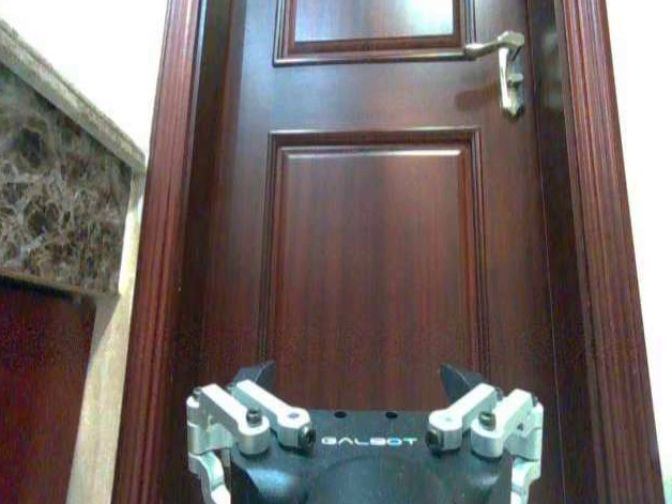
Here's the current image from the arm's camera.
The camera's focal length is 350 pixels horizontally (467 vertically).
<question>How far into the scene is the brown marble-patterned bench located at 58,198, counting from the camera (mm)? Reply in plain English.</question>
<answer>Roughly 498 millimeters.</answer>
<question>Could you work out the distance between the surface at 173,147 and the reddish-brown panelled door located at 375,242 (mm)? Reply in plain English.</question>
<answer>Approximately 411 millimeters.</answer>
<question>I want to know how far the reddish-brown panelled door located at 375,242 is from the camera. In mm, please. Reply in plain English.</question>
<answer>It's about 706 millimeters away.</answer>
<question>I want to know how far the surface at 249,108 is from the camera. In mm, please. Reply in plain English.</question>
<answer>I'd say 785 millimeters.</answer>
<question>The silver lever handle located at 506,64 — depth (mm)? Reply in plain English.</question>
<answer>728 millimeters.</answer>
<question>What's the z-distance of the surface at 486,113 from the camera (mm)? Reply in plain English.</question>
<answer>Around 732 millimeters.</answer>
